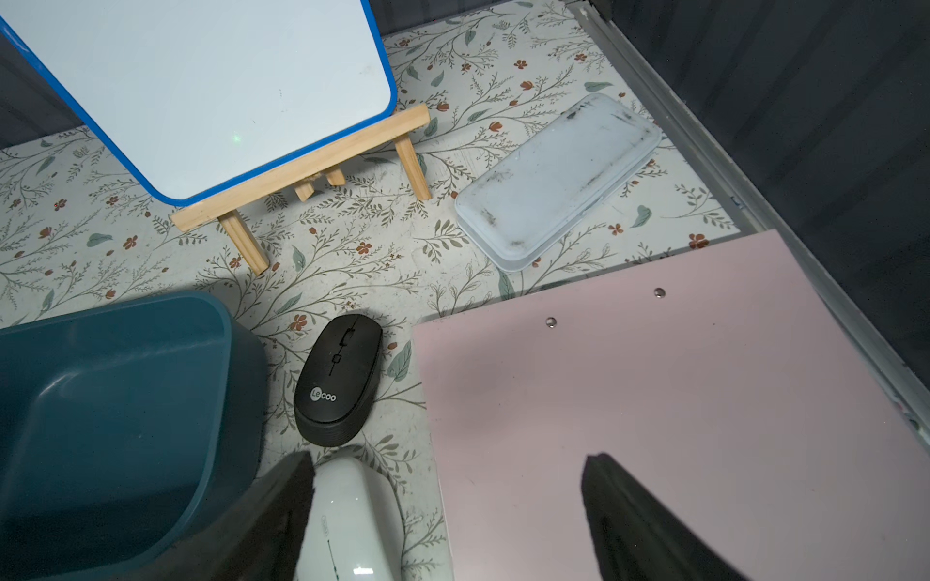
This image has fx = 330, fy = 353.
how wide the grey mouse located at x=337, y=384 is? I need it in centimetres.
6.0 cm
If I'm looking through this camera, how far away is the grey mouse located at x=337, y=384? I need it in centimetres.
24.8 cm
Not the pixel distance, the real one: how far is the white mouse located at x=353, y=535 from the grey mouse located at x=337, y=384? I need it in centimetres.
9.2 cm
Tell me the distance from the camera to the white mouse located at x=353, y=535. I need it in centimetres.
20.4 cm
